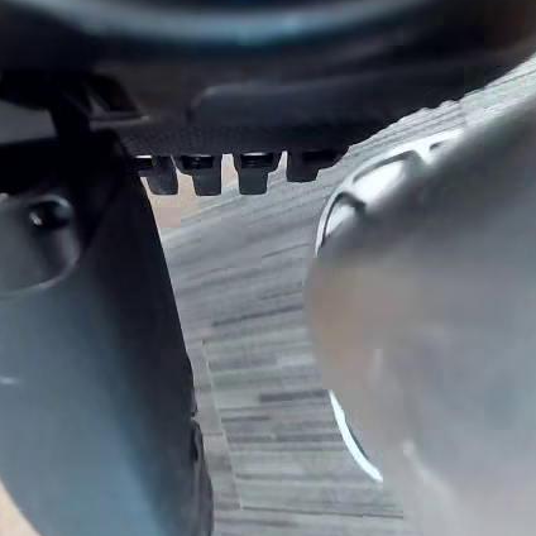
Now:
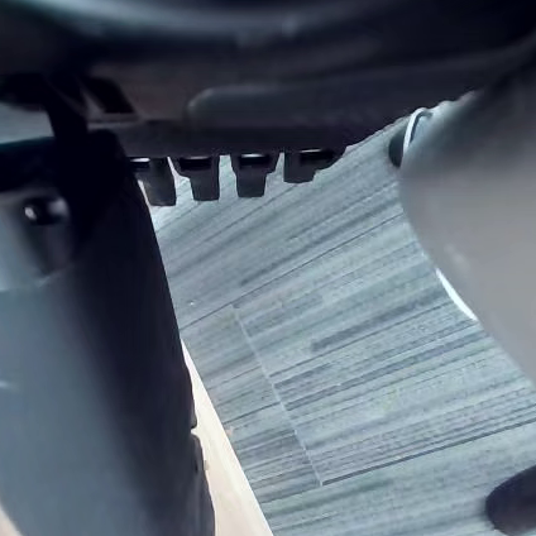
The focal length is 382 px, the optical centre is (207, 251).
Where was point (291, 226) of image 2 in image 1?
[264, 290]
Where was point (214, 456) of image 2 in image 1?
hidden
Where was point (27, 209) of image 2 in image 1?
on the gripper
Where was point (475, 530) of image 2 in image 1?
out of view
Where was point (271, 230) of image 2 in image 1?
[246, 288]
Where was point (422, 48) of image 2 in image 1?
on the gripper
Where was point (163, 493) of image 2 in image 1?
on the gripper
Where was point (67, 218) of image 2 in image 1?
on the gripper
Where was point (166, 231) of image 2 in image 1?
hidden
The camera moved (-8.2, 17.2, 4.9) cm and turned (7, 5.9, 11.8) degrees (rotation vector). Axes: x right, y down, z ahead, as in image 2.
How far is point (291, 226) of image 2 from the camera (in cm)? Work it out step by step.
Same point in image 1: (264, 290)
Lens distortion: small
Without the rotation = (264, 290) rotated by (-7, -5.9, -11.8) degrees = (237, 328)
Disparity in y = 328 - 226 = 102 px
Pixels from centre = 328 - 251 = 77 px
Depth = (focal length × move down - pixels from centre × move ahead) / disparity = (382 × 17.2 - 77 × 4.9) / 102 = (6570.4 - 377.3) / 102 = 6193.1 / 102 = 60.7 cm
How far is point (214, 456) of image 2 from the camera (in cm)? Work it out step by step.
Same point in image 1: hidden, so can't triangulate
Estimated depth ≈ 62.1 cm
